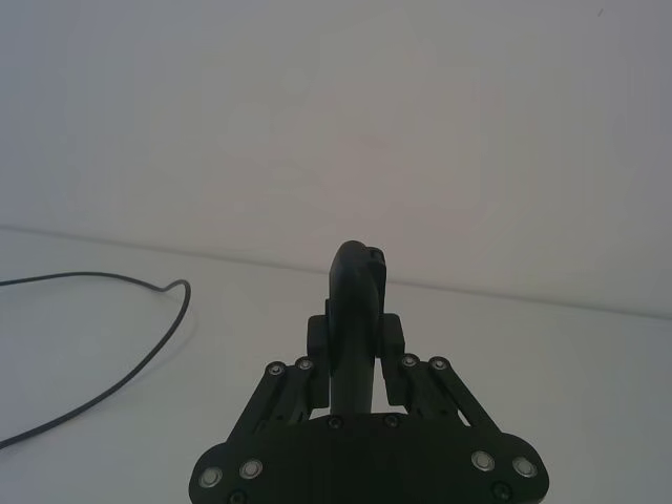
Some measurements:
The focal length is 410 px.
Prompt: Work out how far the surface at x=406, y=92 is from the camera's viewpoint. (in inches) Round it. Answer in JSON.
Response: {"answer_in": 16}

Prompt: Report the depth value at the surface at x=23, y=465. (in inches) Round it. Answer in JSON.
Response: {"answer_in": 11}

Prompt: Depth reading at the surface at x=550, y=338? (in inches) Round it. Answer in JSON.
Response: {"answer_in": 16}

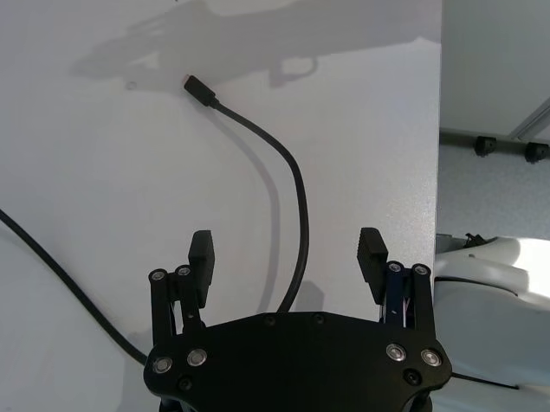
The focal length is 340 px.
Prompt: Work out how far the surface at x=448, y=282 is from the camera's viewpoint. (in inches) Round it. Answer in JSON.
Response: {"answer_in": 28}

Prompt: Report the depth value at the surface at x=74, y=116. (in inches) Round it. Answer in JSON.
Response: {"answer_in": 12}

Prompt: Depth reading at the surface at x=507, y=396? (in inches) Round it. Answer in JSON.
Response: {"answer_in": 24}

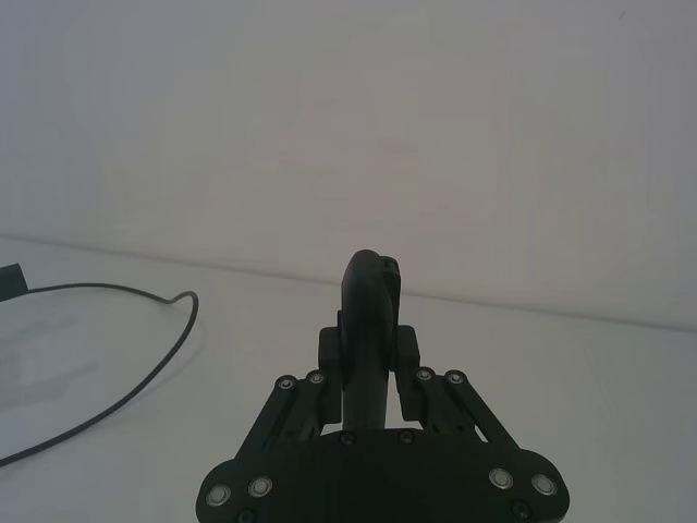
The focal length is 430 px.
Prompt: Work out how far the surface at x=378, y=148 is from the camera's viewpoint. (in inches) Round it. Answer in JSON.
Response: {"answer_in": 18}

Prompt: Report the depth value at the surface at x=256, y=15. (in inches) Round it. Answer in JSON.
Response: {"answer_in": 16}

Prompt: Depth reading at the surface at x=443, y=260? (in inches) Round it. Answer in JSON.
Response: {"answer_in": 19}

